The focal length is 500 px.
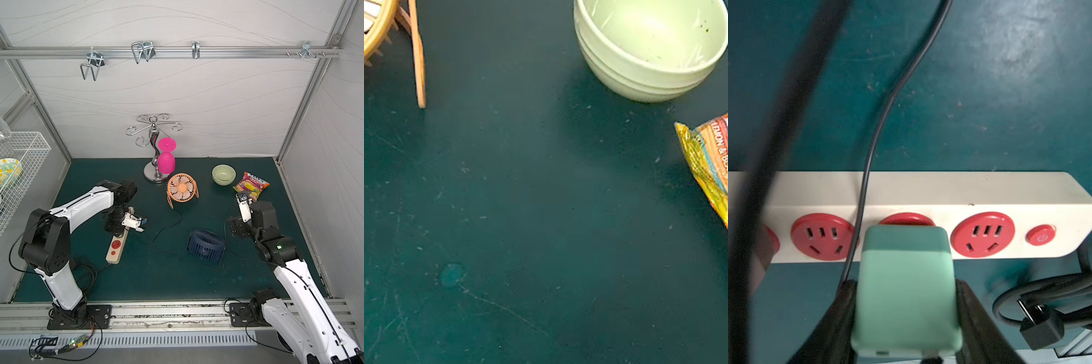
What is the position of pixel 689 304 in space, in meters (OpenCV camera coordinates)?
(0.102, 0.081, 0.333)

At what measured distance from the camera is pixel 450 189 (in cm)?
35.4

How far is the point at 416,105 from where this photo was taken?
0.387 metres

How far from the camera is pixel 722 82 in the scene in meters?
0.452

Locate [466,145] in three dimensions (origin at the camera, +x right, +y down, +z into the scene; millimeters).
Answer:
(-54, -22, 375)

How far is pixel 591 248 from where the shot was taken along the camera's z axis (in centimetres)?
34.5

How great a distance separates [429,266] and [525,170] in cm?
9.6

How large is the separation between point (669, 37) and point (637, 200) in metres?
0.144

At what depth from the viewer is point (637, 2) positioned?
1.409ft

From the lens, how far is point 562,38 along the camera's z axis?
1.467ft

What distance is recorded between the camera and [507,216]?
0.349 metres

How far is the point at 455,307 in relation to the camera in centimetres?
31.1

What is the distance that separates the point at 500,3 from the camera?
45.6cm

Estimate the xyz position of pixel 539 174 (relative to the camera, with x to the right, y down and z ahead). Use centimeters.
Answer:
(-0.2, -0.3, 37.1)
